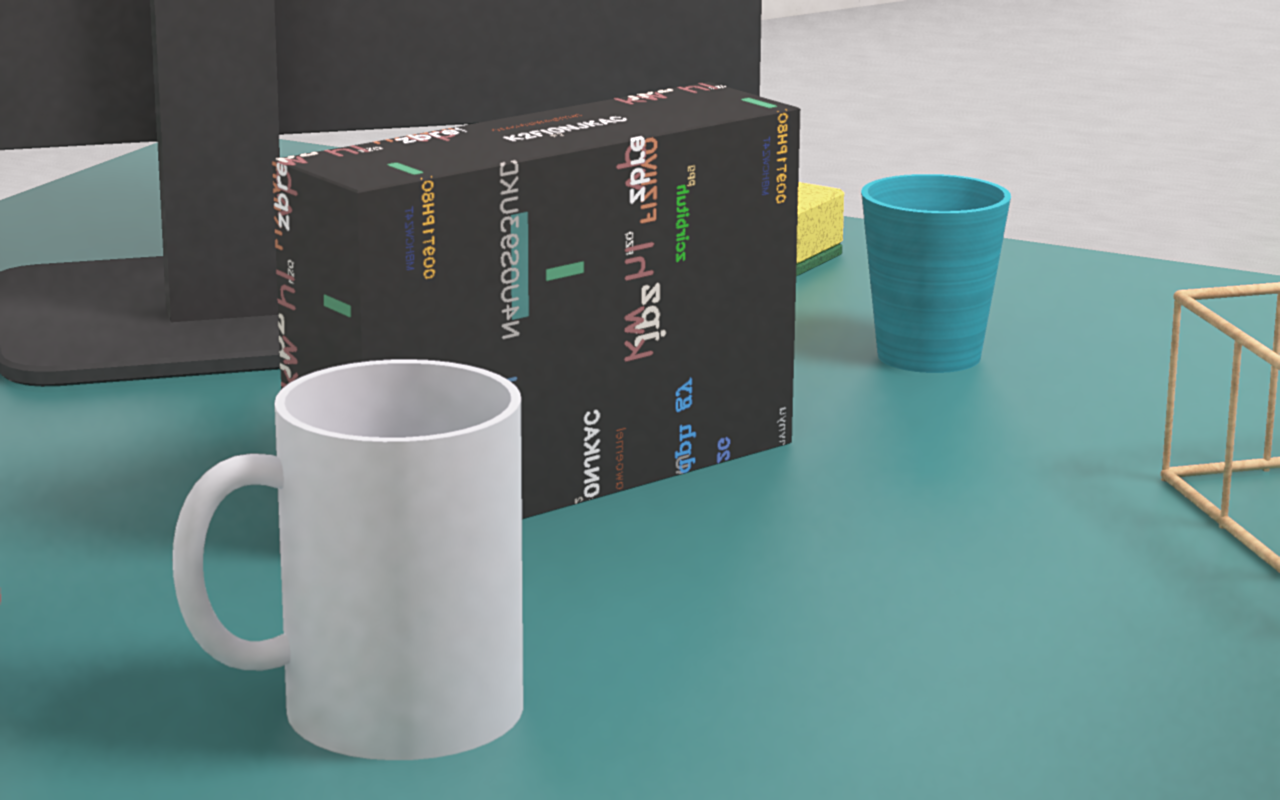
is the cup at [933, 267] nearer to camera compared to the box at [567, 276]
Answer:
No.
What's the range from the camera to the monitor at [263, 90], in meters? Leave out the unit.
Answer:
1.32
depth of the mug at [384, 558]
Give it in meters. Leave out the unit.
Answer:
0.91
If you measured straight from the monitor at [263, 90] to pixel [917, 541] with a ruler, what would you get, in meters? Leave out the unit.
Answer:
0.40
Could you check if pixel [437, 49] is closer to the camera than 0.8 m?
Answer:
No.
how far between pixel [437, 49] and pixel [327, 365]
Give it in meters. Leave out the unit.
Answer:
0.32
